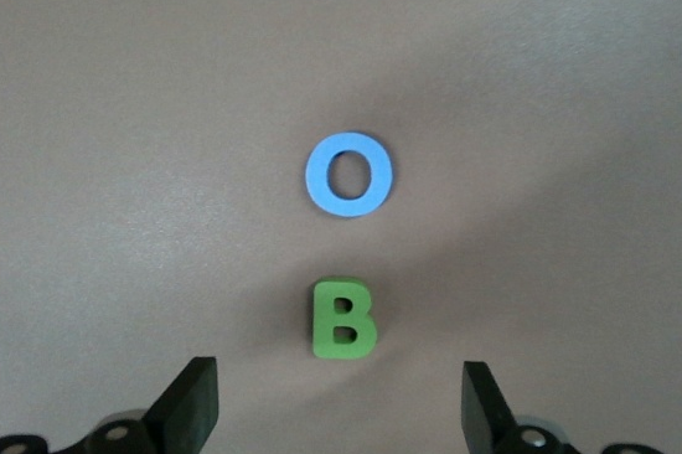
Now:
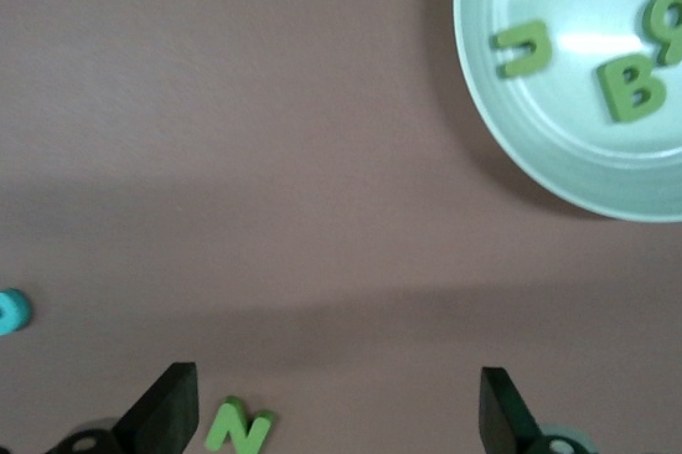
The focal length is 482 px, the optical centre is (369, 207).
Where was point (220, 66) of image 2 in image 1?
[543, 262]
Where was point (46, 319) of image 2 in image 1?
out of view
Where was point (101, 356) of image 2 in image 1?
out of view
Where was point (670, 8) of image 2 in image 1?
out of view
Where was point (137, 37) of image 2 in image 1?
[437, 271]
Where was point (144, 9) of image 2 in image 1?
[434, 237]
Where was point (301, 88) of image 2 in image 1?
[646, 246]
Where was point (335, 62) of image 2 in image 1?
[673, 200]
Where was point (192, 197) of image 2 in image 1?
[563, 420]
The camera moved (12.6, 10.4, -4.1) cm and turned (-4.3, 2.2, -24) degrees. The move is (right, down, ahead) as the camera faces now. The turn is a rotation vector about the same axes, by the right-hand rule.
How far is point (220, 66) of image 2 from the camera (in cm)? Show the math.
In image 1: (543, 262)
Lens distortion: small
Corrected for the turn = (543, 262) rotated by (4.3, -2.2, 24) degrees = (492, 287)
Shift in x = 492 - 220 = 272 px
Pixels from centre = 492 - 369 = 123 px
Depth = (focal length * move right - pixels from centre * move ahead) / shift = (482 * 12.6 - 123 * (-4.1)) / 272 = (6073.2 - (-504.3)) / 272 = 6577.5 / 272 = 24.2 cm
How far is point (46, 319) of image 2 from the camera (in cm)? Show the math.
In image 1: out of view, so can't triangulate
Depth ≈ 26.3 cm
